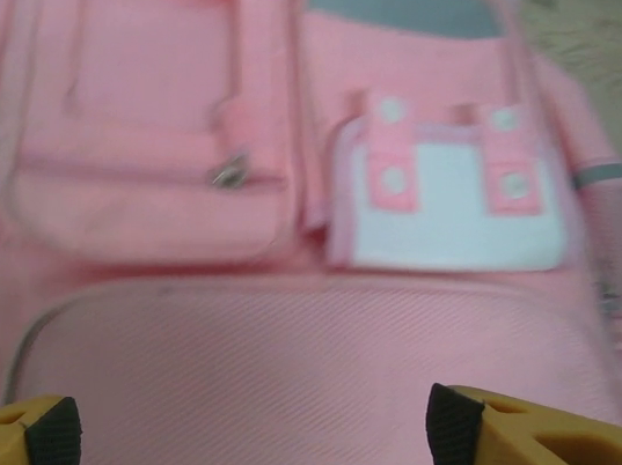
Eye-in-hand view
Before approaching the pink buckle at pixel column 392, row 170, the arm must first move 63 mm right and 14 mm up.
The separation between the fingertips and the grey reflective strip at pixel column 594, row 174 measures 262 mm.
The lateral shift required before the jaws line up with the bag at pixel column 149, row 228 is 38 mm left.
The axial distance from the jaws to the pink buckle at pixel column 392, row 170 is 125 mm.
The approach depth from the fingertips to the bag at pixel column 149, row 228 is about 88 mm.
